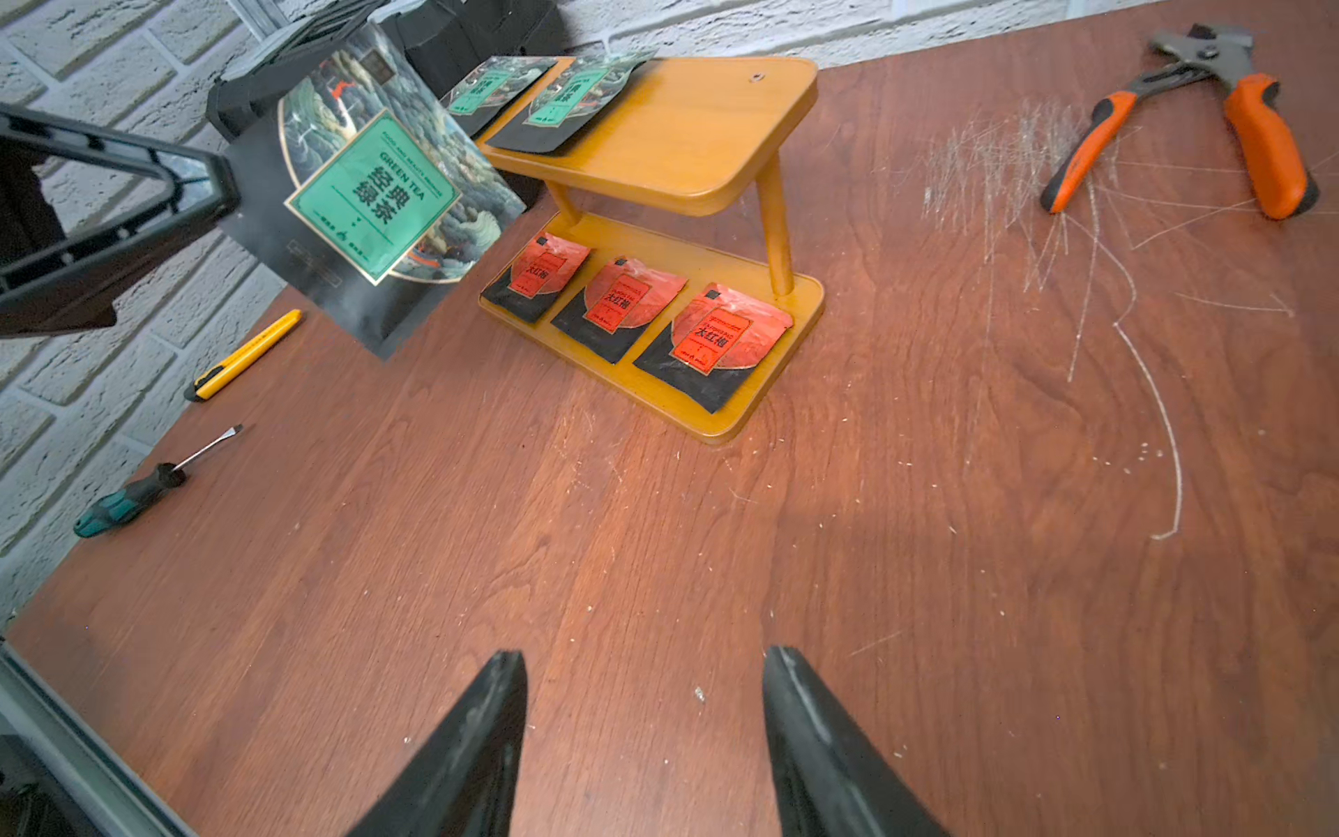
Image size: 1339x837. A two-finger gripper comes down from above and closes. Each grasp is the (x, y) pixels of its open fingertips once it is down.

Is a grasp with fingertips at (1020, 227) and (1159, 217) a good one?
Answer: No

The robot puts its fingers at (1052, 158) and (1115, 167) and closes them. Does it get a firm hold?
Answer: Yes

